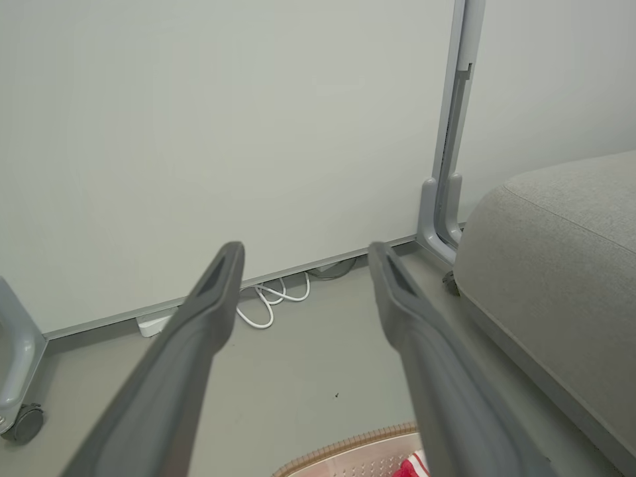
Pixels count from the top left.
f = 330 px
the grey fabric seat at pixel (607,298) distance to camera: 39.1 centimeters
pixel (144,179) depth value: 58.9 centimeters
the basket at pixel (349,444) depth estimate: 39.0 centimeters
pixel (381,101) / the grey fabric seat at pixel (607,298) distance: 51.4 centimeters
